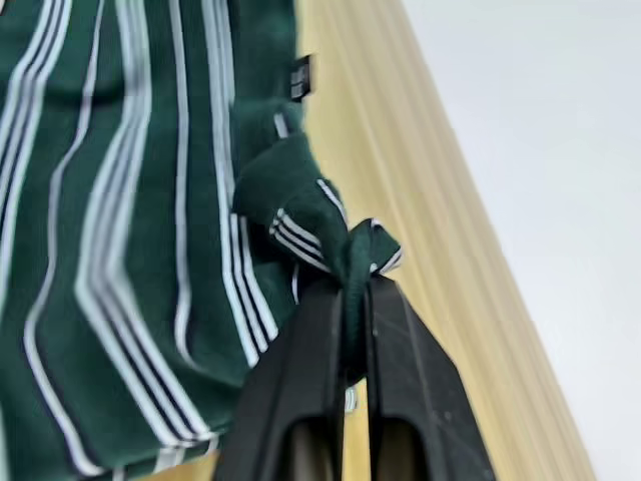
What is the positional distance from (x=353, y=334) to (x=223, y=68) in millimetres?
220

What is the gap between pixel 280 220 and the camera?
11.0 cm

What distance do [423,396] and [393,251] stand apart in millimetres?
48

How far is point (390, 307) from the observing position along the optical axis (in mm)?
70

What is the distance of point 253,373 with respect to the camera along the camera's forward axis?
61 mm

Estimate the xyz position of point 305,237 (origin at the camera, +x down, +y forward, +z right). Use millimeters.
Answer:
(-7, 99, -6)

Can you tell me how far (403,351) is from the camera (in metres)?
0.06

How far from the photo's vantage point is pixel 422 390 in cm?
5.6

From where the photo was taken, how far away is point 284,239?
0.354 ft

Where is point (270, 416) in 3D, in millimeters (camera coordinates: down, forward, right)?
(29, 56, -10)

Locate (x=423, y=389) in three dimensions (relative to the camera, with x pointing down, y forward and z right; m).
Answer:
(0.024, 0.056, 0.018)

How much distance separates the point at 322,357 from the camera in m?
0.06

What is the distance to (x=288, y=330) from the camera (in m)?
0.07

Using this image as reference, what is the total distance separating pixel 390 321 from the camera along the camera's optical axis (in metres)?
0.07
